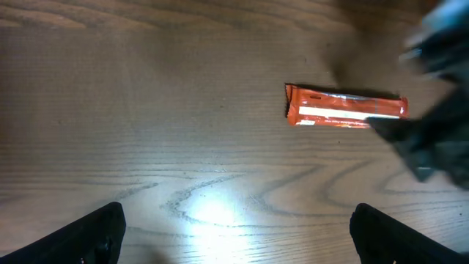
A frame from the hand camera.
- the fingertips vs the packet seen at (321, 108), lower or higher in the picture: lower
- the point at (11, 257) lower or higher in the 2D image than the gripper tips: lower
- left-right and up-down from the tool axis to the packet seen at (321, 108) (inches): 4.4 to the right, then 1.4 down
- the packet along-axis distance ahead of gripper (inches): 8.7
